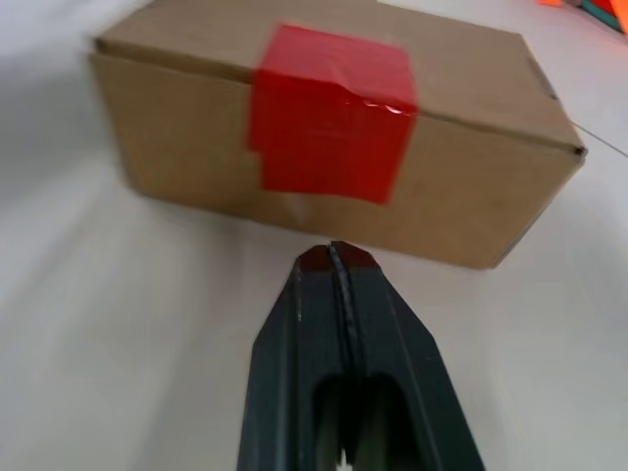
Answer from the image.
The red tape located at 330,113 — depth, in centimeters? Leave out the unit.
10.8
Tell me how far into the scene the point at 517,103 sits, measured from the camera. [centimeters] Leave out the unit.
11.8
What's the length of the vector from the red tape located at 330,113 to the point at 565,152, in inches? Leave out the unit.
2.7
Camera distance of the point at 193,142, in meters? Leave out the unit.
0.121
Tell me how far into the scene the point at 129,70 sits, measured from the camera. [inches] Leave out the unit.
4.3
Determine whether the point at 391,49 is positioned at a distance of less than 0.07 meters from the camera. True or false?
False
